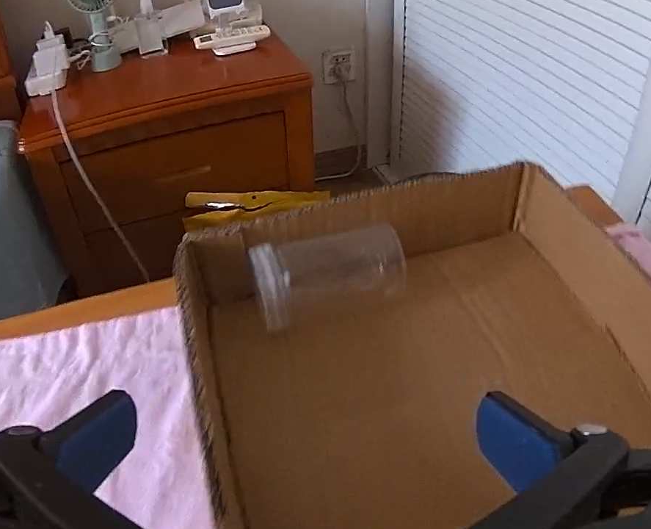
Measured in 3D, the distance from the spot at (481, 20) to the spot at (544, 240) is 686 millimeters.
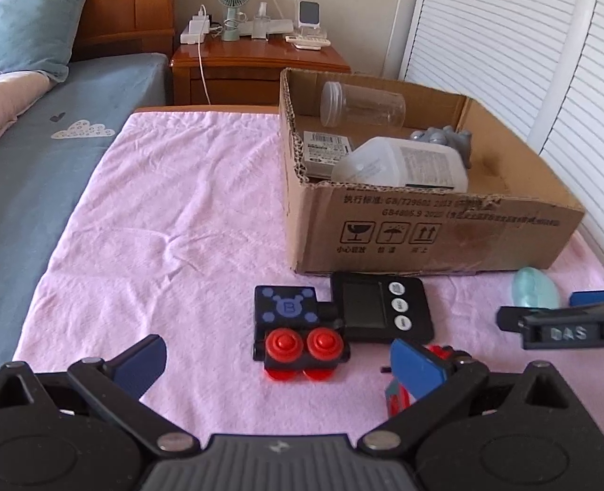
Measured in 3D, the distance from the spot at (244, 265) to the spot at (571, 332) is 216 millimeters.
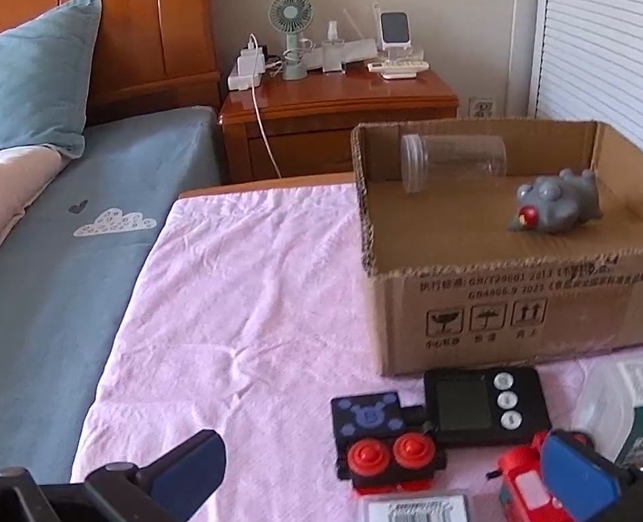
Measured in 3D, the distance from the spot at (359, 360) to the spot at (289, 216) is 193 millimeters.
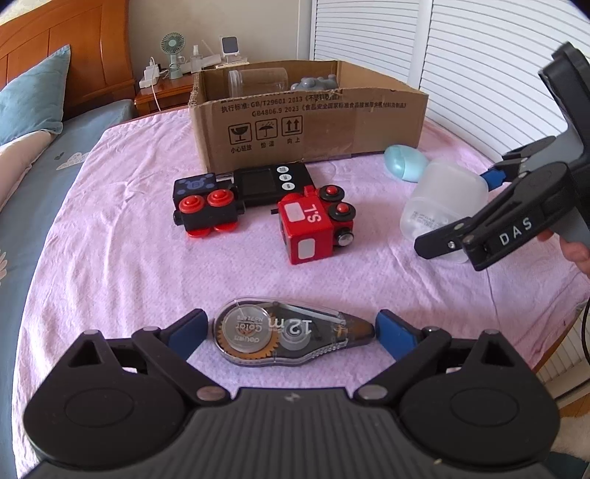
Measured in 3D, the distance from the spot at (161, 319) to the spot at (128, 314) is 26 millimeters.
